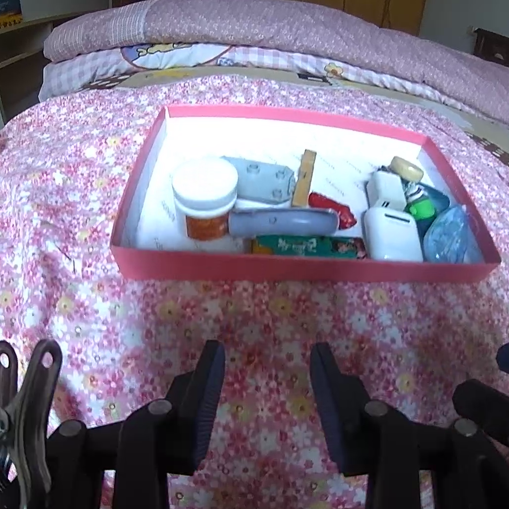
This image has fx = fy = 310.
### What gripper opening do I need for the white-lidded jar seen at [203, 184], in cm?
about 3.7 cm

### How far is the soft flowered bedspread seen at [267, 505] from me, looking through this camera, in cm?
about 12.0 cm

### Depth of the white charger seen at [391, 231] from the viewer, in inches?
about 7.9 in

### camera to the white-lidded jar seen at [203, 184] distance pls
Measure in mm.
about 172 mm

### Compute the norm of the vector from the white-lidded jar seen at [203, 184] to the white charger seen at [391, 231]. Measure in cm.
about 13.1 cm

